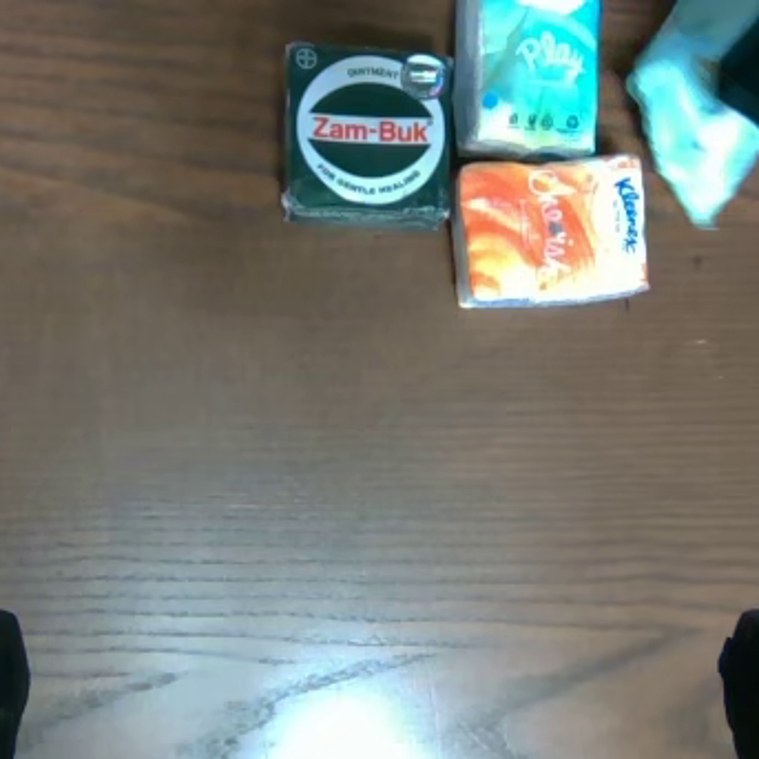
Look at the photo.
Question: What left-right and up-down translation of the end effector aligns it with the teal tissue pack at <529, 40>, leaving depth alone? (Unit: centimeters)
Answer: Right by 6.0cm; up by 7.5cm

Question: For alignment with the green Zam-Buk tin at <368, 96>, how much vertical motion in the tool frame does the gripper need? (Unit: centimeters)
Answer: Up by 5.6cm

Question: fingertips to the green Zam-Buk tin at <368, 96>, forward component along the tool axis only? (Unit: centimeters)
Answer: 22.1cm

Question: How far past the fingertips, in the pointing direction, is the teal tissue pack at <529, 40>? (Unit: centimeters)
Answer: 22.9cm

